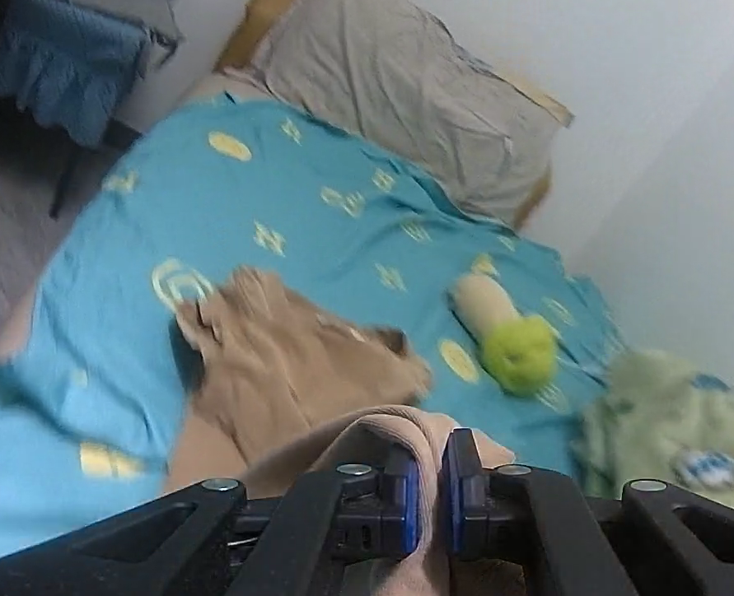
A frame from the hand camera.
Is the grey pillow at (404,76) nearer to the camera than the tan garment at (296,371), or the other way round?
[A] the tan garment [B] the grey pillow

A

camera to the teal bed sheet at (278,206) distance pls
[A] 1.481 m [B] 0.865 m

B

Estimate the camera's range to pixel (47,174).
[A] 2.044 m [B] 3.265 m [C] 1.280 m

C

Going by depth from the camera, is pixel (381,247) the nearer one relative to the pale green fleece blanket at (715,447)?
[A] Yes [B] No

B

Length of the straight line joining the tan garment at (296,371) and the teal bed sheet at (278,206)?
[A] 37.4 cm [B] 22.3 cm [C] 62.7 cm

A

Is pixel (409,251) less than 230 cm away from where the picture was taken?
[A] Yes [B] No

A

